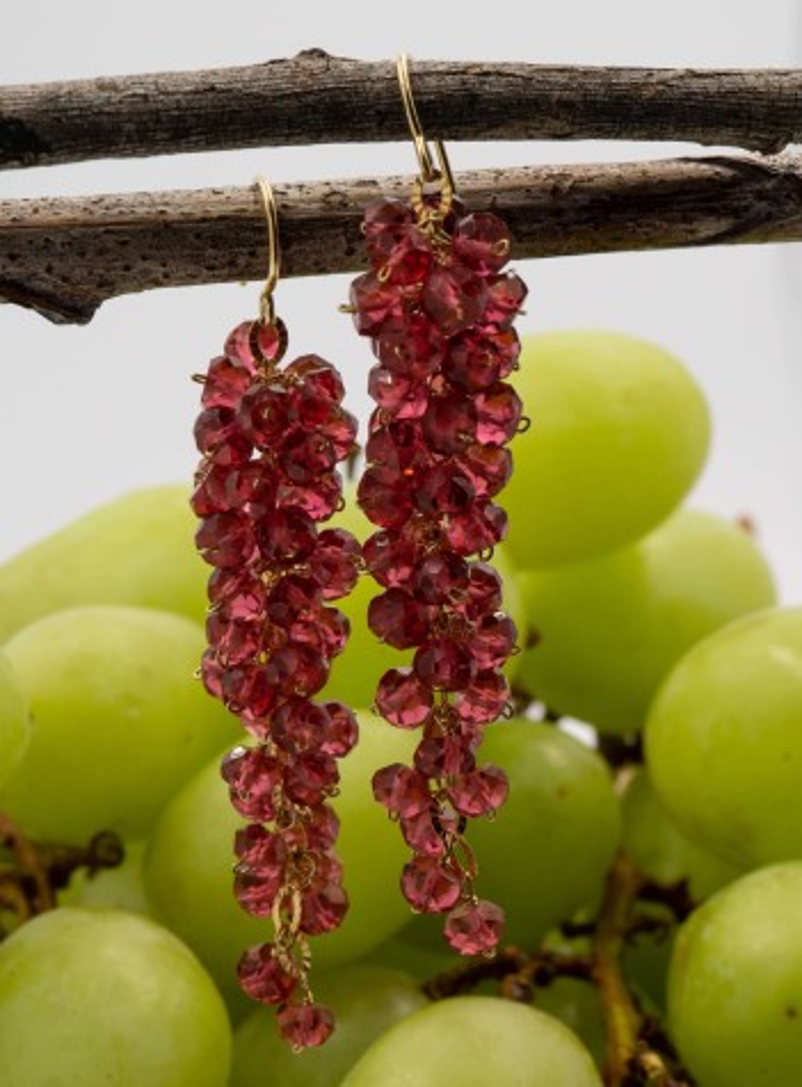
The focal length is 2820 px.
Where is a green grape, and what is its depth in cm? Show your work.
Location: (211, 862)
Opposite edges: (151, 900), (396, 830)
Apparent span = √((396 − 151)² + (900 − 830)²) = 255 px
Real span ≈ 1.9 cm
Distance from the camera = focal length × real span ÷ apparent span = 2820 × 1.9 ÷ 255 = 21.0 cm
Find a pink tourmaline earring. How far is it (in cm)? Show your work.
Location: (439, 517)
Opposite edges: (405, 58), (460, 948)
Apparent span = √((460 − 405)² + (948 − 58)²) = 892 px
Real span ≈ 5.7 cm
Distance from the camera = focal length × real span ÷ apparent span = 2820 × 5.7 ÷ 892 = 18.0 cm
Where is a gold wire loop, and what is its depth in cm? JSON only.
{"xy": [270, 252], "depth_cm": 18.0}
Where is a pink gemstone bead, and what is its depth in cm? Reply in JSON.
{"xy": [334, 562], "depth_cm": 18.3}
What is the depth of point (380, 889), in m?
0.206
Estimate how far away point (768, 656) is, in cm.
21.2
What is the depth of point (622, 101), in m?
0.181
